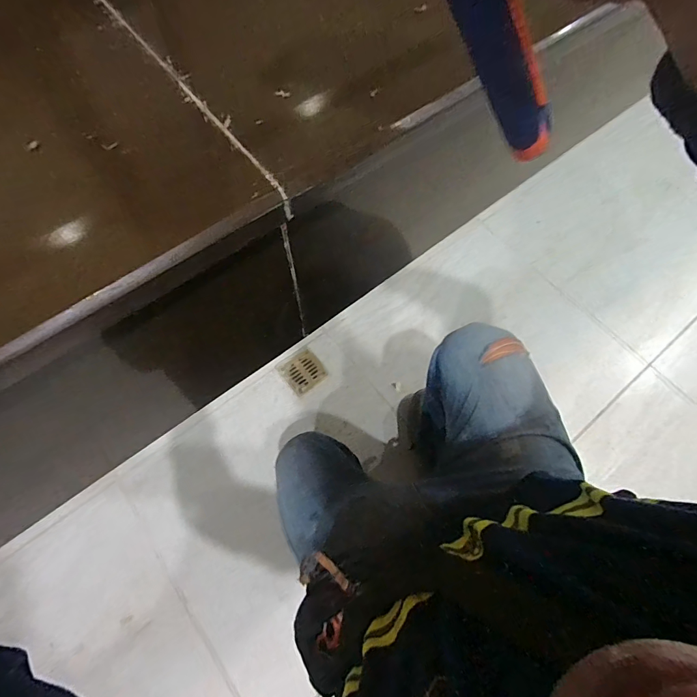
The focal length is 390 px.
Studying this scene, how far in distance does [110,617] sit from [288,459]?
0.494m

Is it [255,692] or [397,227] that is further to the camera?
[255,692]

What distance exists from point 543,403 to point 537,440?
0.158 ft

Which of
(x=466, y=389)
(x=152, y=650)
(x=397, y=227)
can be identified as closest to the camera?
(x=466, y=389)

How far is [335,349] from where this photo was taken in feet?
3.453

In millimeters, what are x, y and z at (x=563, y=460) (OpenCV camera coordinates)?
(274, 143, 501)

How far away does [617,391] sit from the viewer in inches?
39.30

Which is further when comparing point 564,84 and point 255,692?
point 255,692

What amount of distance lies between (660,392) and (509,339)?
0.886m

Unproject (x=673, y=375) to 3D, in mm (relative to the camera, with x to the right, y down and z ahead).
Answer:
(917, 76, 1108)

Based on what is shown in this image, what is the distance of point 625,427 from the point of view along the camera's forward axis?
965 millimetres

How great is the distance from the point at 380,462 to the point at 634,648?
27.92 inches

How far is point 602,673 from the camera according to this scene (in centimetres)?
23.5

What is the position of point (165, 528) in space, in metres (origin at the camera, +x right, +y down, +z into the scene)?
(-0.406, 0.399, 0.869)

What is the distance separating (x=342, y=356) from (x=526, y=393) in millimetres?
603

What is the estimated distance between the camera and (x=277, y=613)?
0.826 metres

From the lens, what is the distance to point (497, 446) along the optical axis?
50.7 centimetres

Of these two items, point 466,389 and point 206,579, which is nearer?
point 466,389

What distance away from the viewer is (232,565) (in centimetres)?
86.2

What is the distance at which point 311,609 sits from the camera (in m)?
0.465

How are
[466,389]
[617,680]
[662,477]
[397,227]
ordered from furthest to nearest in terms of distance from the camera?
[662,477], [397,227], [466,389], [617,680]

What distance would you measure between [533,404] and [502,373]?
0.189 ft

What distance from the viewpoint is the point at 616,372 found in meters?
1.027
